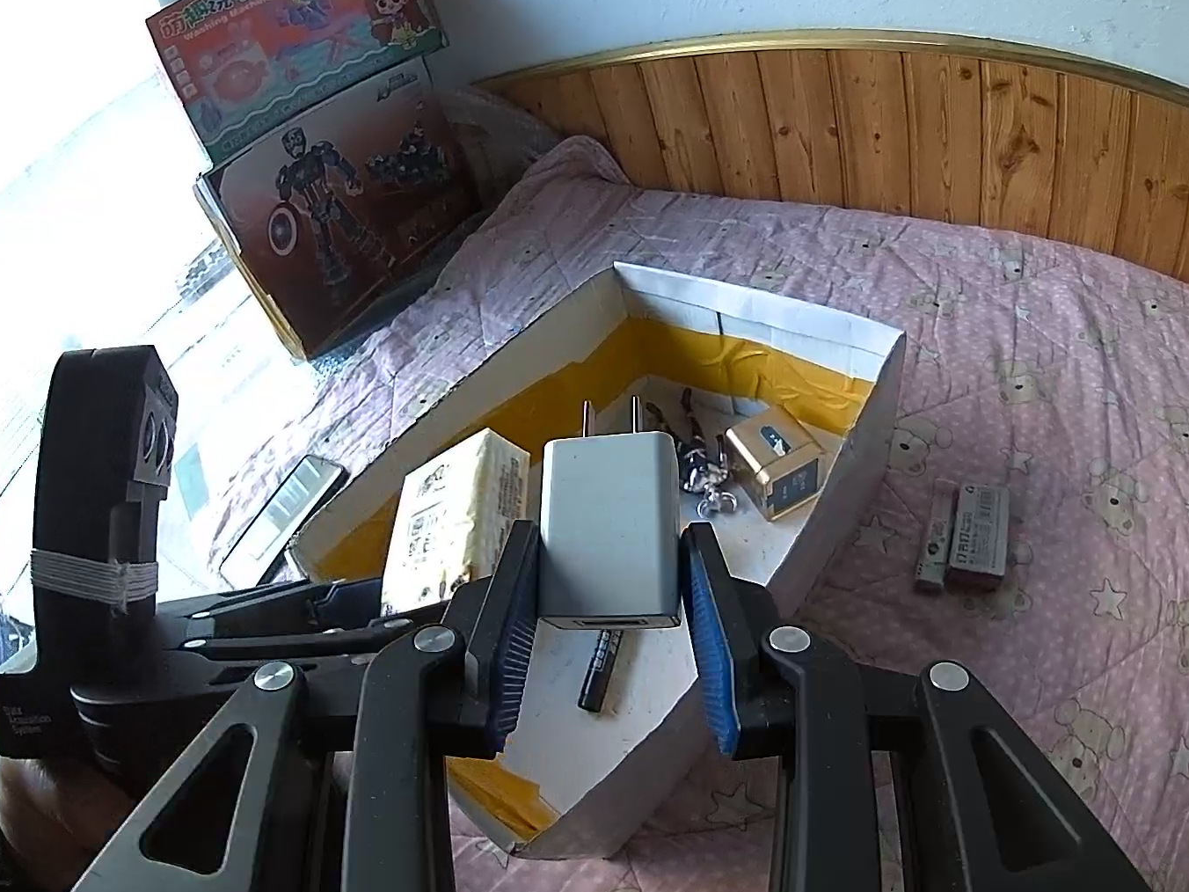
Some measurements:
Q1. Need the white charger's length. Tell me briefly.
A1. Roughly 0.043m.

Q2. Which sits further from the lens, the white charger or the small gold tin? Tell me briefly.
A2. The small gold tin is further away.

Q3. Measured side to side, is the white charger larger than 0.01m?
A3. yes

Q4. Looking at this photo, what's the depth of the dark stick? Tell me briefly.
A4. It's roughly 0.284m from the lens.

